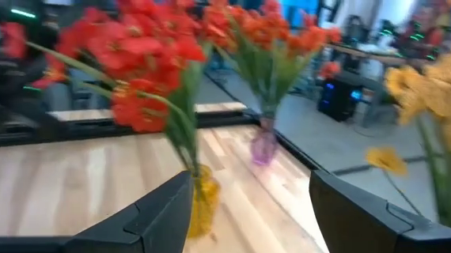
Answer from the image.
1. how far away is the yellow vase from the camera in this shot
(in meters) Leave out the unit.
0.369
2. how far away is the red flower seen at <12, 28> from the camera in this shot
(in meters) Leave out the unit.
0.341
3. In the gripper frame, how far must I translate up or down so I'm aligned with the yellow vase? (in meters)
down: 0.162
4. What left-right shift would put the TCP in line with the red flower seen at <12, 28>? (in meters)
left: 0.309
5. To get my fingers lined up with the yellow vase, which way and how far do I move sideways? (in meters)
left: 0.051
